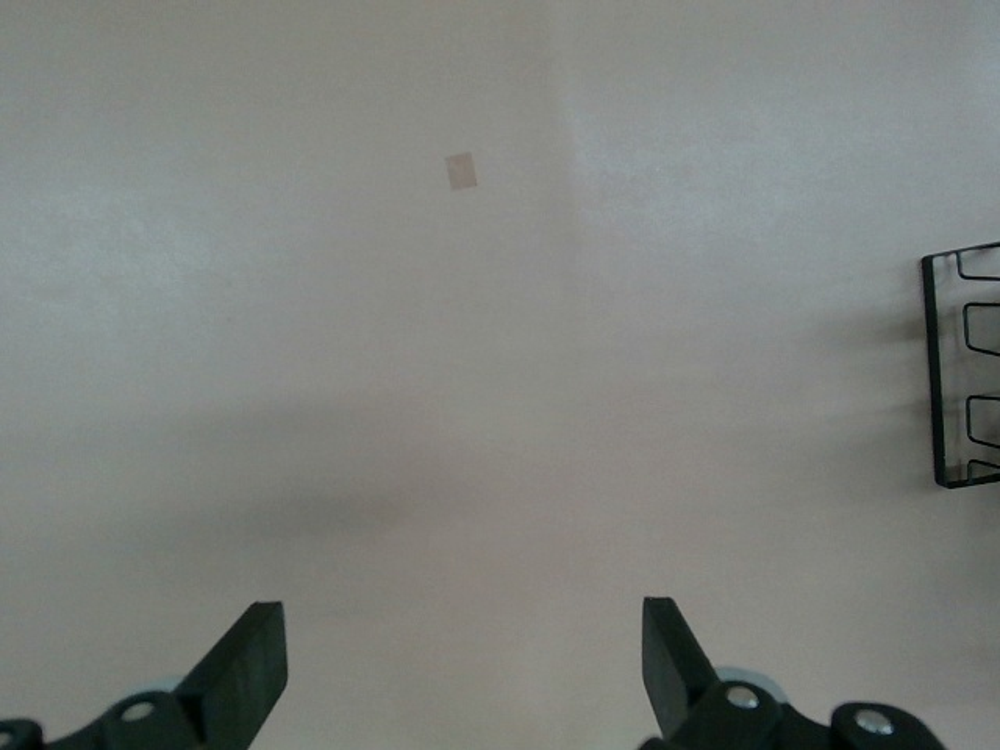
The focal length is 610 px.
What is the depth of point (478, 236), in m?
0.546
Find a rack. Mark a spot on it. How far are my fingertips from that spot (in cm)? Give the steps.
Where the fingertips would meet: pixel (466, 610), depth ~ 16.4 cm
Rack: pixel (960, 277), depth ~ 55.4 cm
Ahead = object depth - fingertip depth = 55.4 - 16.4 = 39.0 cm
Right of the fingertips ~ 43.1 cm
Down from the fingertips ~ -15.9 cm
Straight-line distance = sqrt(ahead**2 + right**2 + down**2) = sqrt(39.0**2 + 43.1**2 + (-15.9)**2) = 60.3 cm
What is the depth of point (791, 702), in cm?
61.9
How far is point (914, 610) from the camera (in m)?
0.607
